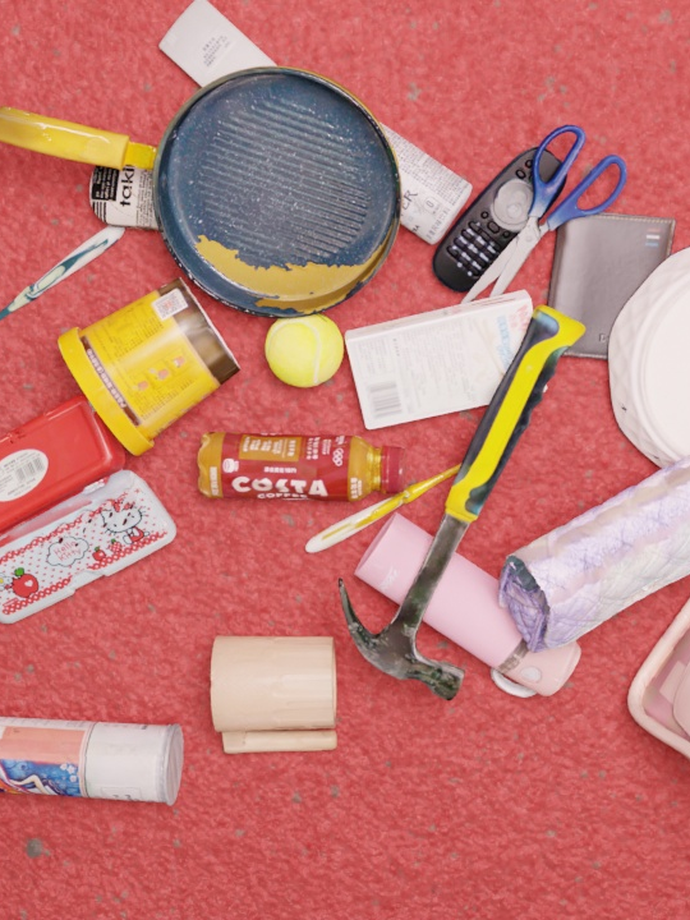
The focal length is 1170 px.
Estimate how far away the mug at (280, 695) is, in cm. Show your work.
Opposite edges: (209, 694), (336, 694)
Actual size ~ 11.2 cm
Size in the image = 336 - 209 = 127 px
Depth = focal length * actual size / size in the image = 1170 * 11.2 / 127 = 103.2 cm
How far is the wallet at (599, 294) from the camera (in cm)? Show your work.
Opposite edges: (606, 214), (606, 358)
Actual size ~ 12.1 cm
Size in the image = 358 - 214 = 144 px
Depth = focal length * actual size / size in the image = 1170 * 12.1 / 144 = 98.3 cm
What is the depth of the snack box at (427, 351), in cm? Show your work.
Opposite edges: (346, 350), (533, 306)
Actual size ~ 16.2 cm
Size in the image = sqrt((533 - 346)**2 + (350 - 306)**2) = 192 px
Depth = focal length * actual size / size in the image = 1170 * 16.2 / 192 = 98.7 cm
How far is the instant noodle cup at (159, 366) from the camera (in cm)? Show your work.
Opposite edges: (89, 403), (211, 321)
Actual size ~ 12.2 cm
Size in the image = sqrt((211 - 89)**2 + (403 - 321)**2) = 147 px
Depth = focal length * actual size / size in the image = 1170 * 12.2 / 147 = 97.1 cm
